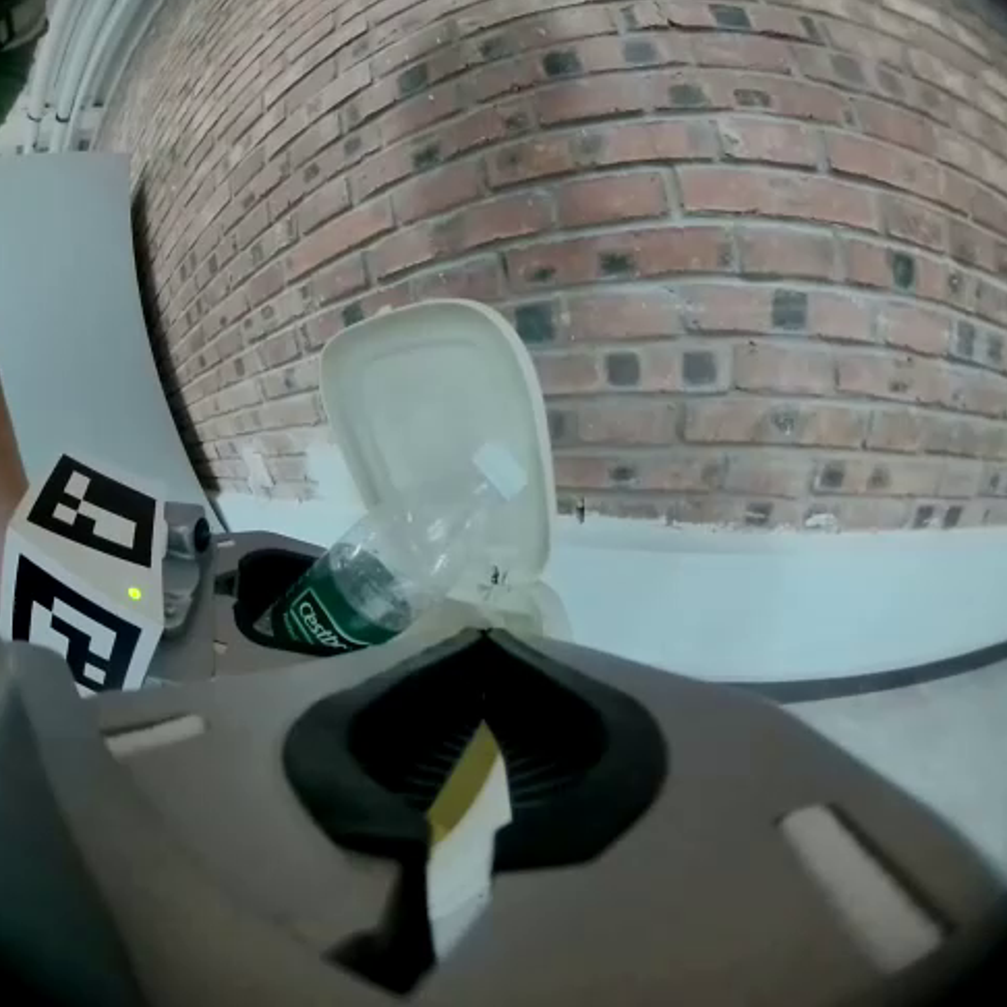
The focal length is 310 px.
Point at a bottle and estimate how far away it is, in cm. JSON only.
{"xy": [405, 556], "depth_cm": 14.5}
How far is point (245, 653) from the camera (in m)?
0.101
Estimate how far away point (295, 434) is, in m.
0.559
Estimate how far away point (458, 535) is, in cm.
15.4
